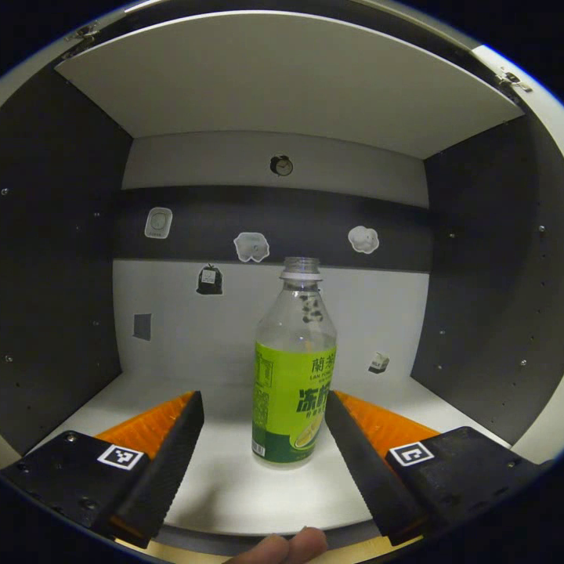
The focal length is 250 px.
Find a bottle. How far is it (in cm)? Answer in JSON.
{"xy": [297, 334], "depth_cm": 15.2}
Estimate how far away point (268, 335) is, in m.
0.159
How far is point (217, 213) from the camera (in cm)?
30.3
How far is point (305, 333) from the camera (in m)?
0.152
